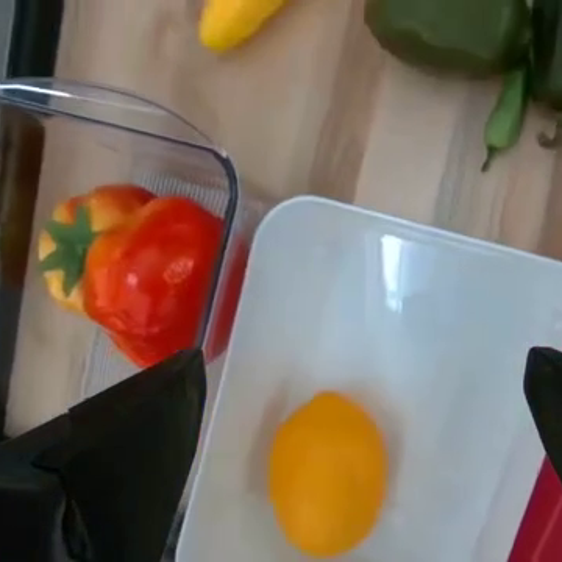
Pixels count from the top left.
What is the separation between the fingertips and the white basket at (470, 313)? Answer in inches. Tell me briefly.
Answer:
It measures 6.4 in.
What's the sideways correction so the jaws line up with the smooth white plastic tray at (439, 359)? Answer in inches. Tell me briefly.
Answer:
2.1 in to the right, approximately.
The gripper should point straight at the orange fruit. How far must it move in each in-plane direction? Answer in inches. Tell me briefly.
Answer:
Correction is 0.3 in to the left and 4.2 in down.
Would the smooth white plastic tray remain out ahead of the end effector after it moves 3 in forward?
Answer:
Yep
How far forward must the end effector still travel before its fingertips come level with the orange fruit? Answer in inches. Tell me briefly.
Answer:
The orange fruit is 3.8 in ahead.
